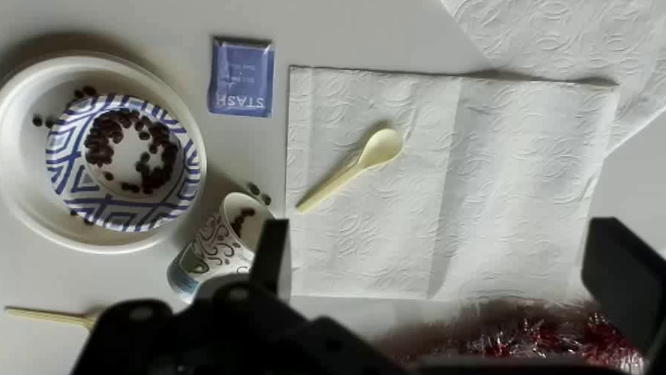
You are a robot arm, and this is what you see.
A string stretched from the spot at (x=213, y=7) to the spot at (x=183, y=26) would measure 3.5 centimetres.
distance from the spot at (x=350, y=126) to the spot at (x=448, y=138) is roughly 10.9 centimetres
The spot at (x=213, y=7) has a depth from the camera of 53.3 centimetres.
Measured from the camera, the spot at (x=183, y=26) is 53.9 centimetres away.
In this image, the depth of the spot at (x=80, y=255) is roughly 64.1 centimetres.
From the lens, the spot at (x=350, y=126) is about 58.9 centimetres away.
